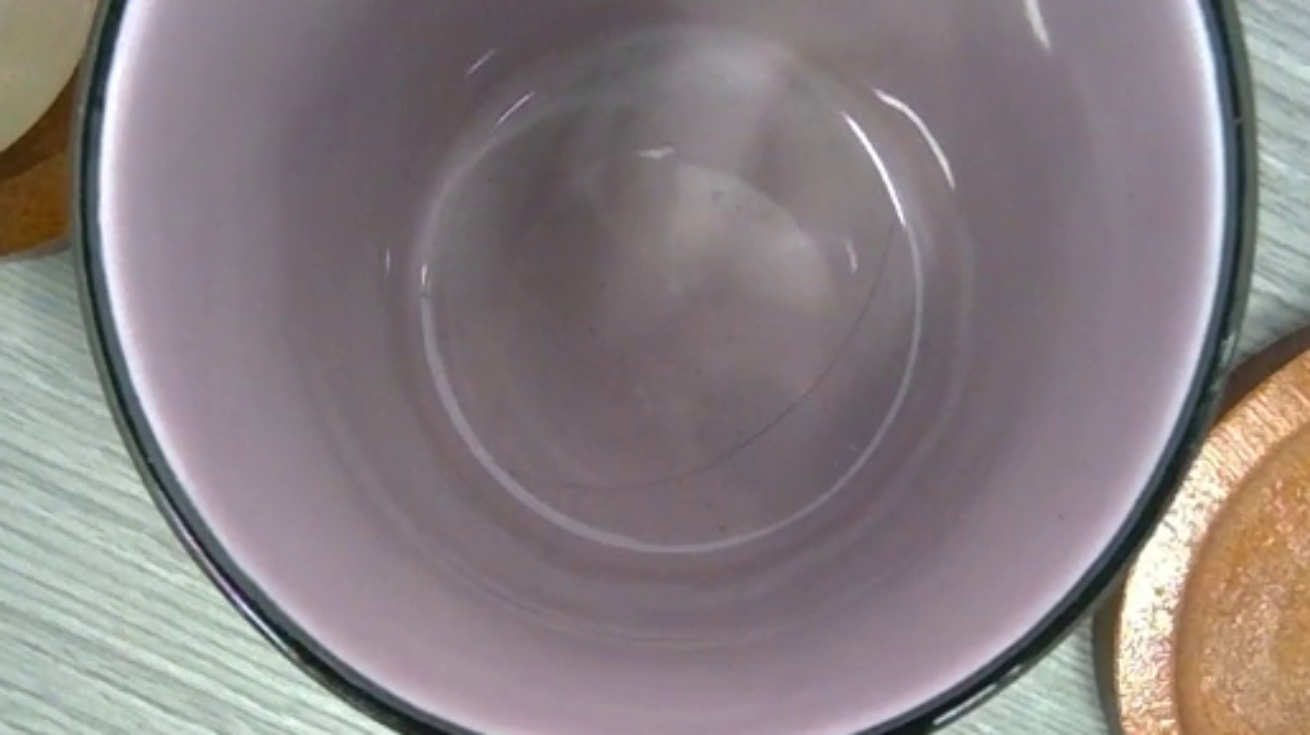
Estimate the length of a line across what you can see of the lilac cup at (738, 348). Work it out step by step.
Actual size ~ 8.7 cm
Edge pixels: (95, 348), (1229, 348)
Size in the image = 1229 - 95 = 1134 px
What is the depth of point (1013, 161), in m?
0.12
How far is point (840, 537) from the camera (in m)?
0.13
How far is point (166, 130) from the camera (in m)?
0.09
